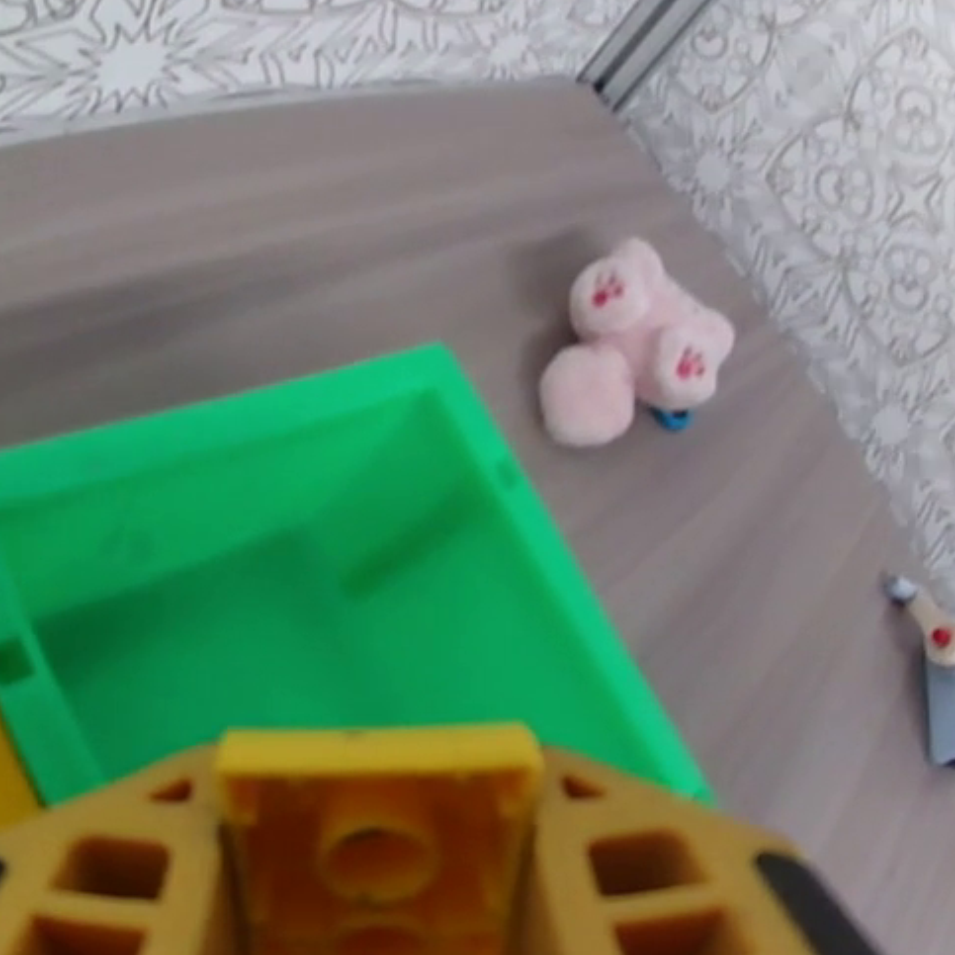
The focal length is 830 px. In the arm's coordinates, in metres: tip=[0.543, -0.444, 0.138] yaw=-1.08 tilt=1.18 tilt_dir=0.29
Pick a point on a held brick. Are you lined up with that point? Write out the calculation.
Held brick: pixel (378, 833)
Spot straight below the gripper: (380, 789)
Error right in the picture ≈ -0.010 m
Error up in the picture ≈ -0.008 m
Picture right, in the arm's axes = (cos(yaw), sin(yaw)) = (cos(-1.08), sin(-1.08)) = (0.471, -0.882)
Picture up, in the arm's axes = (-sin(yaw), cos(yaw)) = (0.882, 0.471)
Move = error right × picture right + error up × picture up = -0.010 × (0.471, -0.882) + (-0.008) × (0.882, 0.471) = (-0.012, 0.005) m
New position = tip + move = (0.543, -0.444) + (-0.012, 0.005) = (0.531, -0.439) m
Distance to move = √((-0.012)² + 0.005²) = 0.013 m
Lined up (within 0.02 m)? 0.013 < 0.02, so yes
